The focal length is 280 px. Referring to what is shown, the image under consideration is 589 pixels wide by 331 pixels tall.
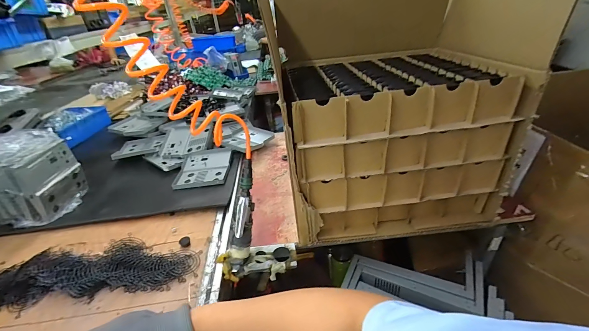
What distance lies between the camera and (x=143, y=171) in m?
0.89

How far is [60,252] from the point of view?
0.61m

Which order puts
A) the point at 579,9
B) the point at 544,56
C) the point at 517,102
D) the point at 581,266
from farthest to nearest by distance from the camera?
the point at 579,9 > the point at 581,266 > the point at 517,102 > the point at 544,56

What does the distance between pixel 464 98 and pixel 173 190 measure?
74.7 centimetres

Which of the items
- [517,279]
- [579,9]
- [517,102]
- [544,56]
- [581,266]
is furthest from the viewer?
[579,9]

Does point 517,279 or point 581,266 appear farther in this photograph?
point 517,279

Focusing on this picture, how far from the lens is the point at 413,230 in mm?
592

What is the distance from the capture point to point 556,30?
0.39 meters

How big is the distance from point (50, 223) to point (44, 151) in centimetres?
19.2

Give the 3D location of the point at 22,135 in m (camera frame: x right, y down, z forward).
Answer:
(-0.706, -0.077, 0.715)

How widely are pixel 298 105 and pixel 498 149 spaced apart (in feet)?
1.23

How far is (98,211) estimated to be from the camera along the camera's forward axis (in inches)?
29.76

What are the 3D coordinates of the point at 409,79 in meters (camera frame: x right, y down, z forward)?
(0.218, -0.164, 0.523)

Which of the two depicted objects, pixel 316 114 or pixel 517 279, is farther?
pixel 517 279

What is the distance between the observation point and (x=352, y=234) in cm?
59.9

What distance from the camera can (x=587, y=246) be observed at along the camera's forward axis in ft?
1.80

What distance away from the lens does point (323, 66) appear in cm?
68.0

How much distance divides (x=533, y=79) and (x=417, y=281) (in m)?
0.47

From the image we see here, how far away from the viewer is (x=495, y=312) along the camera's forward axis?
0.58 meters

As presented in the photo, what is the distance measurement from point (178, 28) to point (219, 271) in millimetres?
2088

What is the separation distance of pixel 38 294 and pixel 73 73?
7.845ft

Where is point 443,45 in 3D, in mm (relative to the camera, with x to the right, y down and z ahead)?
(360, -291, 665)

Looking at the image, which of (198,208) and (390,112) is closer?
(390,112)
